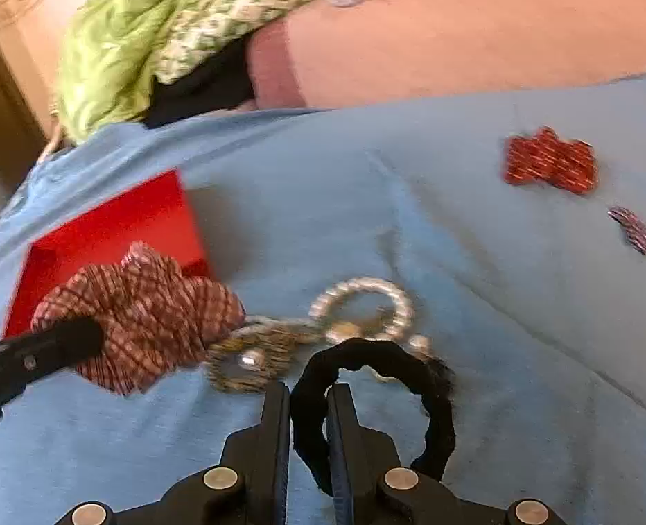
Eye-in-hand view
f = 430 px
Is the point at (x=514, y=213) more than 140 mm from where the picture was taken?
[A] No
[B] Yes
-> [B]
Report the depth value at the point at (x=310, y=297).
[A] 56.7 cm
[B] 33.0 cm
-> [B]
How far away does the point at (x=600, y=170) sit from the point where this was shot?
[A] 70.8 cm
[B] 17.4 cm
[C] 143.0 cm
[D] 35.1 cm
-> [D]
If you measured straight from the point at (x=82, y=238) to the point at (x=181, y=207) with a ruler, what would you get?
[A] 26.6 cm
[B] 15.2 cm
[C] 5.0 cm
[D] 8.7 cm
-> [B]
